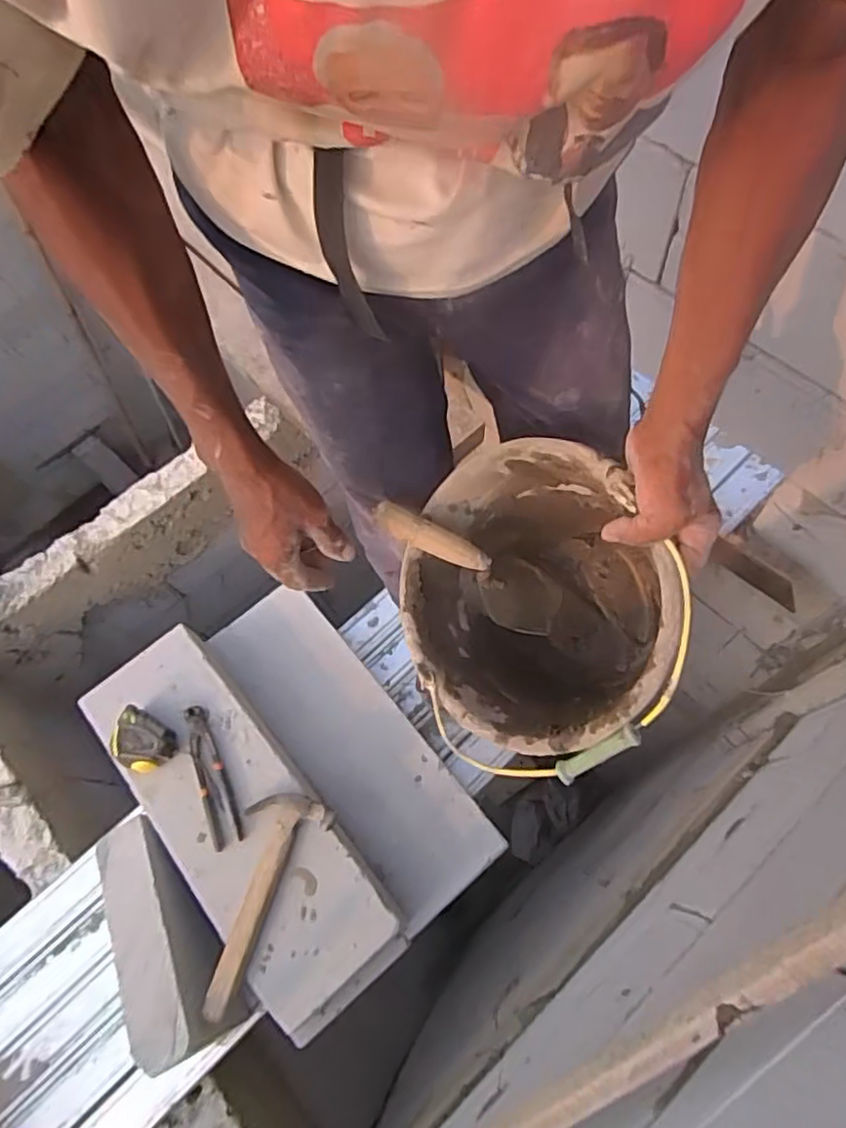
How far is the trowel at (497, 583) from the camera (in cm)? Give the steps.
Edge pixels: (375, 517), (558, 608)
True span: about 21.6 cm
Span in the image = sqrt((558 - 375)^2 + (608 - 517)^2) = 204 px
Focal length: about 660 px
Depth = focal length * true span / span in the image = 660 * 21.6 / 204 = 69.9 cm
